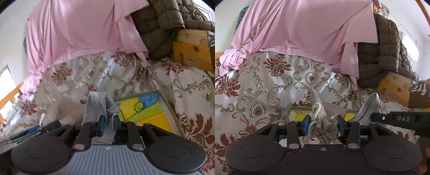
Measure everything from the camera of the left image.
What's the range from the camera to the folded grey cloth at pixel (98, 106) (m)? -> 0.133m
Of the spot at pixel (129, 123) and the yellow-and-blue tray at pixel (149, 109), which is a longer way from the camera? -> the yellow-and-blue tray at pixel (149, 109)
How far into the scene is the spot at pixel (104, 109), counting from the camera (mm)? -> 130mm
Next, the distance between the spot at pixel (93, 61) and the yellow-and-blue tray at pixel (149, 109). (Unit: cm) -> 39.6cm
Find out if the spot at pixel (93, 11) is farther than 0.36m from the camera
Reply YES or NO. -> YES
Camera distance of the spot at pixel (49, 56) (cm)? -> 76.1cm
